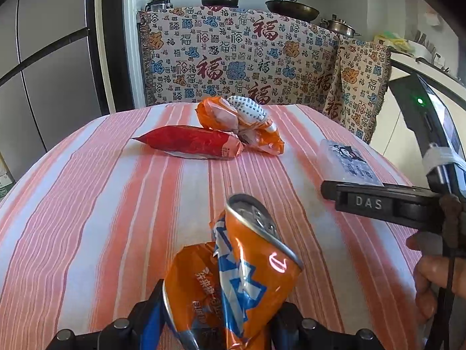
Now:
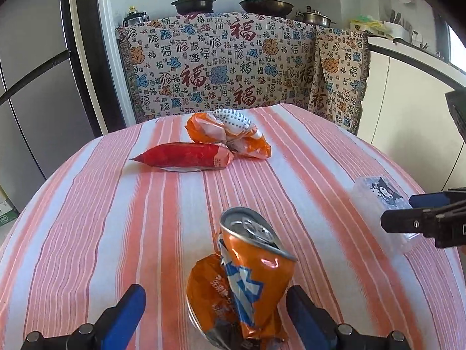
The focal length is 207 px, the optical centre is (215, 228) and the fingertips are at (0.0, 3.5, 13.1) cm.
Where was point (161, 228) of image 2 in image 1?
[155, 214]
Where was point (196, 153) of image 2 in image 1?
[204, 139]
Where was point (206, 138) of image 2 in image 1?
[216, 125]
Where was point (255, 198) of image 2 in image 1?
[262, 194]
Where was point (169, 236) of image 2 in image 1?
[162, 223]
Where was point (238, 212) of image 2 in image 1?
[245, 201]
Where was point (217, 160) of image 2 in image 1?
[225, 150]
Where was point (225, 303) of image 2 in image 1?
[209, 303]
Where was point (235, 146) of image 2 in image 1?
[247, 137]
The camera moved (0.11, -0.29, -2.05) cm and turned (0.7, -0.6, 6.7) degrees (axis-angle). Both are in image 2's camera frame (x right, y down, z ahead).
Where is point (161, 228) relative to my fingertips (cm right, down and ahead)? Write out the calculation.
Match in image 1: (155, 214)
Lens distortion: small
Without the rotation = (155, 214) rotated by (-0.7, 0.6, -6.7) degrees = (156, 224)
Parallax in x = 156 − 161 = -5 px, too small to triangulate
Depth ≈ 18.4 cm
Right of the camera ≈ -5.0 cm
Down from the camera ≈ -0.1 cm
From the fingertips = (right, down, depth) − fingertips = (-5.0, -0.1, 18.4) − (0.0, 3.5, 13.1) = (-5.0, -3.6, 5.3) cm
Would closing now pinch that exact spot? no
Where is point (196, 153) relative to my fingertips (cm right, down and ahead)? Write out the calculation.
Match in image 1: (204, 139)
Lens distortion: small
Without the rotation = (204, 139) rotated by (-0.7, 0.6, -6.7) degrees = (196, 144)
Parallax in y = 144 − 153 = -9 px, too small to triangulate
Depth ≈ 22.2 cm
Right of the camera ≈ -2.1 cm
Down from the camera ≈ -8.6 cm
From the fingertips = (right, down, depth) − fingertips = (-2.1, -8.6, 22.2) − (0.0, 3.5, 13.1) = (-2.1, -12.1, 9.1) cm
Would closing now pinch that exact spot? no
